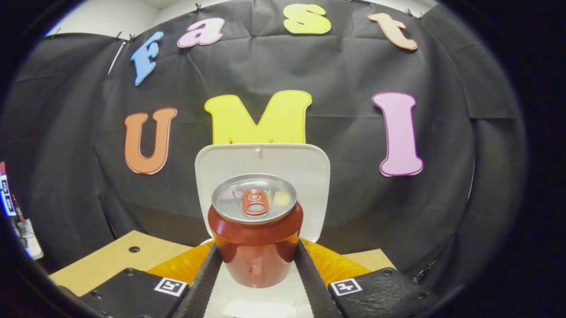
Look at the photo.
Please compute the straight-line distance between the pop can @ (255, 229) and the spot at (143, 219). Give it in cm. 82.5 centimetres
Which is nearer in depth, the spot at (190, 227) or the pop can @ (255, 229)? The pop can @ (255, 229)
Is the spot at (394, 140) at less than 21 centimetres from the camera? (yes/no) No
